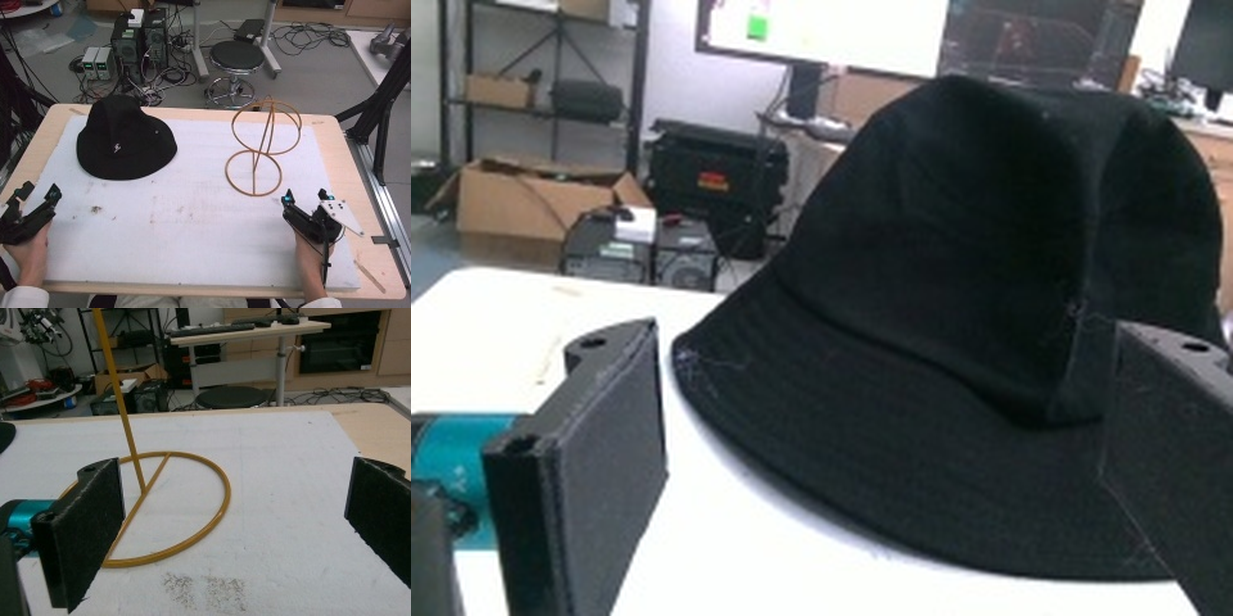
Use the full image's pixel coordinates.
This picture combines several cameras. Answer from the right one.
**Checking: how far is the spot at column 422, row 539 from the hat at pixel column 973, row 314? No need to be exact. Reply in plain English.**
Straight-line distance, the spot at column 422, row 539 to the hat at pixel column 973, row 314: 25 cm.

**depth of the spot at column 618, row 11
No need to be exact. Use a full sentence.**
The range from the camera to the spot at column 618, row 11 is 275 cm.

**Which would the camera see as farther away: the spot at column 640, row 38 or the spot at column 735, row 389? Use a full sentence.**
Checking the spot at column 640, row 38 against the spot at column 735, row 389, the farther from the camera turns out to be the spot at column 640, row 38.

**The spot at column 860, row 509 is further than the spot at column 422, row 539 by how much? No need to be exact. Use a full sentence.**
Along the optical axis, the spot at column 860, row 509 lies beyond the spot at column 422, row 539 by 18 cm.

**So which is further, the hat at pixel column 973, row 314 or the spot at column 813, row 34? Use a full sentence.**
As for the hat at pixel column 973, row 314 and the spot at column 813, row 34, the farther away is the spot at column 813, row 34.

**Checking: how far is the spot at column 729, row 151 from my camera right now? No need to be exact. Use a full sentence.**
Looking through the camera, the spot at column 729, row 151 is about 280 cm away.

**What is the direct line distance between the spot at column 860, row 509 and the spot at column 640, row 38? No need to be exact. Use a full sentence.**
Measured in 3D, the distance from the spot at column 860, row 509 to the spot at column 640, row 38 is 288 cm.

